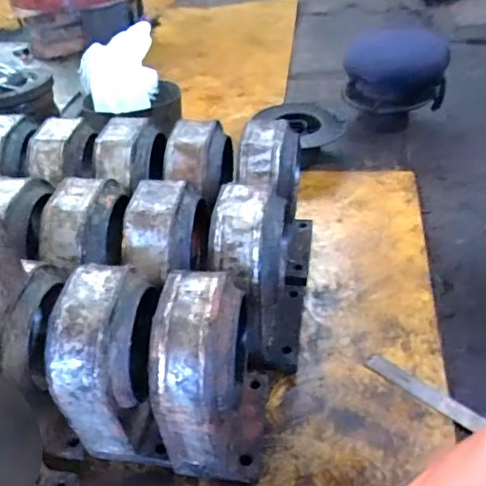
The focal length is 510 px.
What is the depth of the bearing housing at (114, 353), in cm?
78.4
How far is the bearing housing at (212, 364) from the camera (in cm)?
76.2
